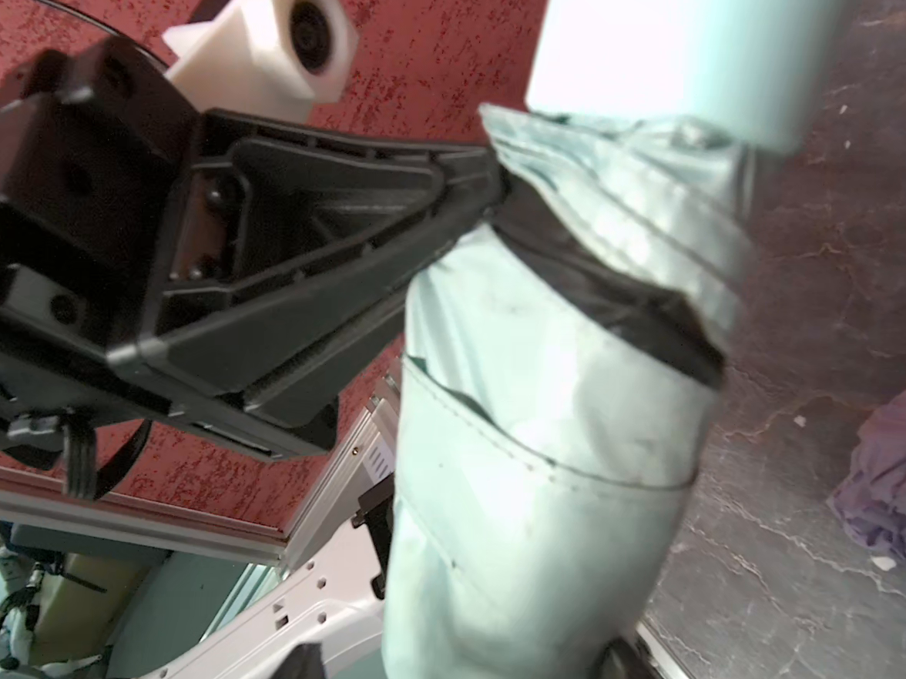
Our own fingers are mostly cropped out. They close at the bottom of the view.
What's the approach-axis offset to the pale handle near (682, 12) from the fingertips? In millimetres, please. 16 mm
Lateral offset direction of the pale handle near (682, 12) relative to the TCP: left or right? Right
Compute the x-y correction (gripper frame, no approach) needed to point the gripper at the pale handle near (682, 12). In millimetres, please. 29 mm to the right and 97 mm up
